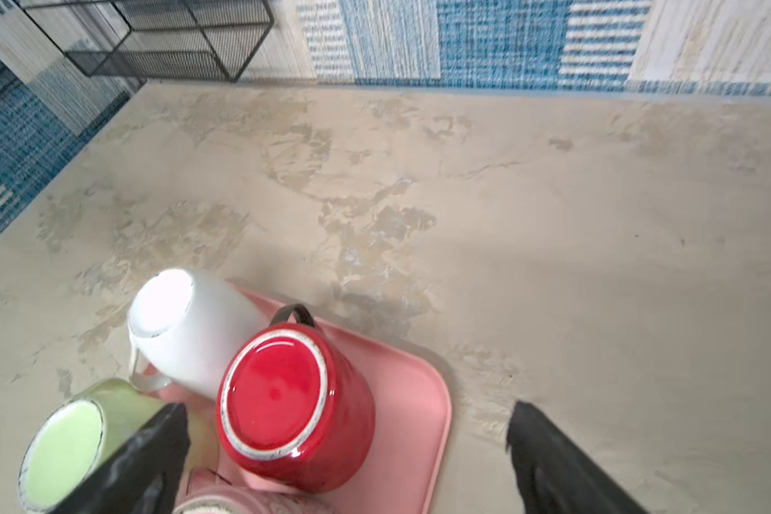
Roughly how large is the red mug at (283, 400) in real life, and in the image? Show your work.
Actual size ≈ 10.9 cm
Opposite edges: (241, 350), (348, 479)
Size in the image = sqrt((348 - 241)^2 + (479 - 350)^2) = 168 px
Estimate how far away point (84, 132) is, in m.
0.722
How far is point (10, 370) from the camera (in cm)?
40.9
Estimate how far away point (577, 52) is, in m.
0.415
